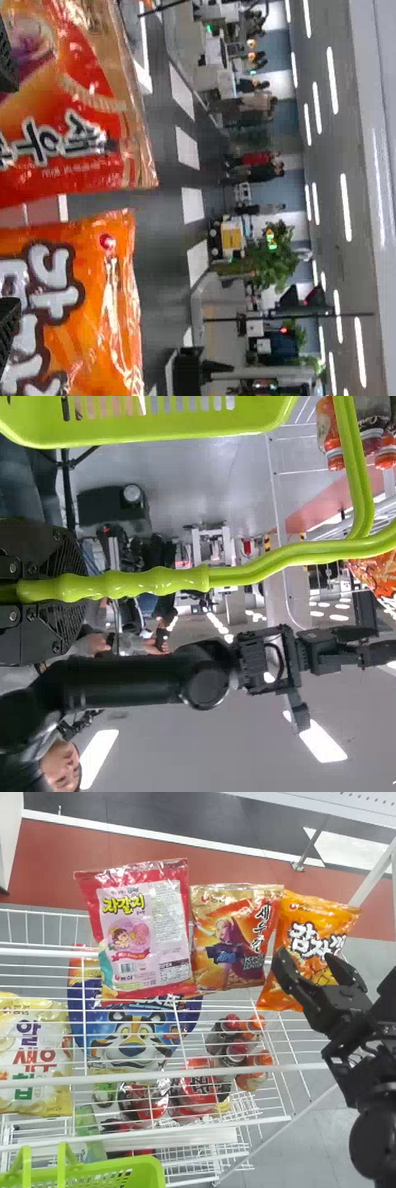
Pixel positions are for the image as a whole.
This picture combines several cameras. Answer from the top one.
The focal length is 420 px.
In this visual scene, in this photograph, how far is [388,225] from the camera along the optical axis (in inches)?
10.12

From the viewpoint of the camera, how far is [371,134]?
261 mm

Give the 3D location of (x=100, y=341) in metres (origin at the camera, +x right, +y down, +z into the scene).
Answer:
(-0.062, 0.092, 0.265)

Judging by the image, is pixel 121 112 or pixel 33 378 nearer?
pixel 33 378

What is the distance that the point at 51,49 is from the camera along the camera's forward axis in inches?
10.59

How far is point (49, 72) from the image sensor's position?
0.265m

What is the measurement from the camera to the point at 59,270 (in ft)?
0.866

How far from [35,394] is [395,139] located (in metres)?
0.262

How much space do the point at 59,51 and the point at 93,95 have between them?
0.119ft

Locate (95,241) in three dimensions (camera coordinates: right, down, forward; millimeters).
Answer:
(-71, 30, 288)

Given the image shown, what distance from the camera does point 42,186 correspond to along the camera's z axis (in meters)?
0.271

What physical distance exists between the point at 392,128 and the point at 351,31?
0.066 m

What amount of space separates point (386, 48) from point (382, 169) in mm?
76

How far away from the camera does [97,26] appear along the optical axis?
0.286 m

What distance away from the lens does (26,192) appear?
27.0 cm
